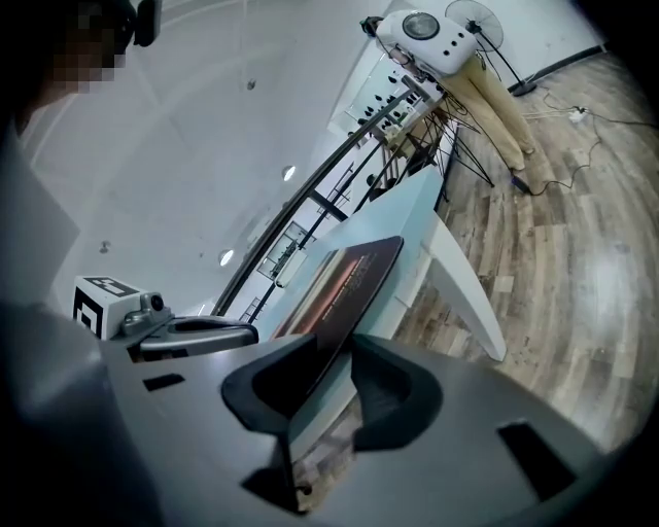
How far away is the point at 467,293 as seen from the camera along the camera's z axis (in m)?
0.19

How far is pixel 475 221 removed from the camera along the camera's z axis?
32.46 inches

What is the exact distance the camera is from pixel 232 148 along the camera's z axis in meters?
2.79

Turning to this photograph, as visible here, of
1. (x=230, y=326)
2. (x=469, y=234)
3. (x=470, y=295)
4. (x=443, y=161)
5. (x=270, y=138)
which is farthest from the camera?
(x=270, y=138)

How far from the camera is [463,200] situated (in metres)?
1.00

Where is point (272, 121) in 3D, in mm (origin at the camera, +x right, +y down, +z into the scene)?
(-1679, -3626, 3194)

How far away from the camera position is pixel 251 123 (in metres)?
2.68

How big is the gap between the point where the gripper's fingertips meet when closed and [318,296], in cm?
7.1

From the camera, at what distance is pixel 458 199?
3.478ft

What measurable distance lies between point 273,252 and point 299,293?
731.9cm

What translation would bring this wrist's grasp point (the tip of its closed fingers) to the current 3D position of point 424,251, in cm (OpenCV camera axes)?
(10.6, -5.9, 5.1)

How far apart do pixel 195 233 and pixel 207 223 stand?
17.88 inches

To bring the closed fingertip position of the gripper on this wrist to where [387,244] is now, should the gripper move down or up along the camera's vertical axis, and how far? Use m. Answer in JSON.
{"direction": "up", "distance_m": 0.063}

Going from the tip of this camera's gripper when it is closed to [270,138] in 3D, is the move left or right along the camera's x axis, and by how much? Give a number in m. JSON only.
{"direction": "left", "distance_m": 1.873}

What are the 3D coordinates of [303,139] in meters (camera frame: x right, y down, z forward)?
(-0.986, -3.656, 4.082)

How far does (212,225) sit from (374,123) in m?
4.91

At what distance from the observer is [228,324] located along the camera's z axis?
0.13 meters

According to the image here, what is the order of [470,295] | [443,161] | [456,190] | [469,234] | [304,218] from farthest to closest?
[304,218]
[443,161]
[456,190]
[469,234]
[470,295]

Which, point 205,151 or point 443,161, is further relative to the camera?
point 205,151

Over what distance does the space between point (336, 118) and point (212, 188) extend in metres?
4.03

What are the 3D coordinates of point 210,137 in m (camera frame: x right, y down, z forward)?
(-2.416, -2.327, 2.055)

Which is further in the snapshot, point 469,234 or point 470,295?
point 469,234

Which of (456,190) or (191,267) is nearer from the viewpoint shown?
(456,190)

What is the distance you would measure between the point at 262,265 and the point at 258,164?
14.649 ft

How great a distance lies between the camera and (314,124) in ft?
10.75

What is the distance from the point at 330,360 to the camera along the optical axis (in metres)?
0.10

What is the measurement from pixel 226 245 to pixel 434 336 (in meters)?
6.64
